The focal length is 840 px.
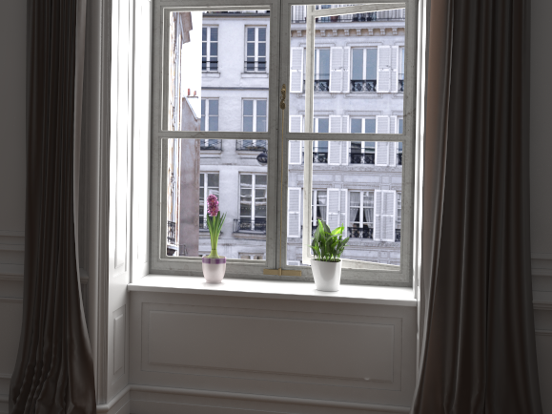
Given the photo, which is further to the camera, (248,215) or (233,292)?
(248,215)

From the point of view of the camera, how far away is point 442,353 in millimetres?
3807

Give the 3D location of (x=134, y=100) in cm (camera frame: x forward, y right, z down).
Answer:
(438, -74, -56)

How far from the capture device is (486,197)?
12.1 ft

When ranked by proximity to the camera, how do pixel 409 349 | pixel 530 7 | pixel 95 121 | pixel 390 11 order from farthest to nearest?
pixel 390 11, pixel 409 349, pixel 95 121, pixel 530 7

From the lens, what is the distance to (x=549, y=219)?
3.82m

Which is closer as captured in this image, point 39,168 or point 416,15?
point 39,168

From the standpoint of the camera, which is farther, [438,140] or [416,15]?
[416,15]

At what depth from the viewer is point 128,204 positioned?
14.4 feet

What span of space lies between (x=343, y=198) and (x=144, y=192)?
124 inches

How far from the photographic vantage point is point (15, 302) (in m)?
4.17

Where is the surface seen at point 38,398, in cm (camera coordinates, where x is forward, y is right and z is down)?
(397, -113, 91)

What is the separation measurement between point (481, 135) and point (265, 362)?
5.27 ft

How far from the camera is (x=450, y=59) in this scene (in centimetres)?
368

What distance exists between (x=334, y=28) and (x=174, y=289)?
148 inches

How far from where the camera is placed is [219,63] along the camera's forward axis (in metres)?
7.46

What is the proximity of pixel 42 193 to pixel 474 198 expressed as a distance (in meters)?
2.01

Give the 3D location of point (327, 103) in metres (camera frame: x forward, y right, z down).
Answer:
(7.44, 0.45, -0.91)

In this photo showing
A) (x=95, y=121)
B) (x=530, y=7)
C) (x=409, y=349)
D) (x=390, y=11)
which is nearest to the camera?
(x=530, y=7)

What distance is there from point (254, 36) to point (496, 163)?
13.6 feet

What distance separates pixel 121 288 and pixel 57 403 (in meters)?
0.65

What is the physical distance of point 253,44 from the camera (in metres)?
7.44

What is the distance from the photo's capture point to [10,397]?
4.11 meters
